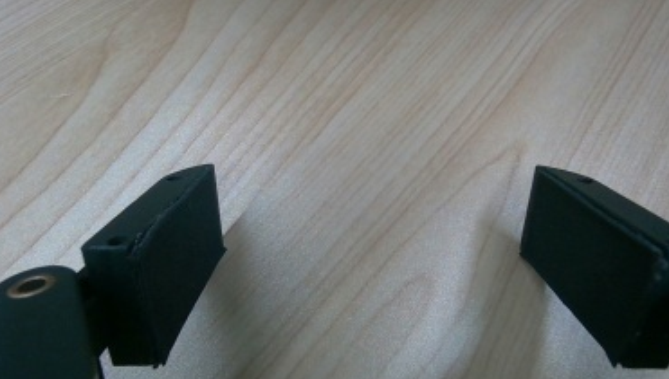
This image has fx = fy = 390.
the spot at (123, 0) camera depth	0.14 metres
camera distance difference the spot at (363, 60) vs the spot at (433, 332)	0.04 metres
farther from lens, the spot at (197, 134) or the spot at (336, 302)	the spot at (197, 134)
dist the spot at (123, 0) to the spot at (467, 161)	0.13 metres
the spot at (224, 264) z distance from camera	0.10 metres
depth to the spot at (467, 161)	0.11 metres
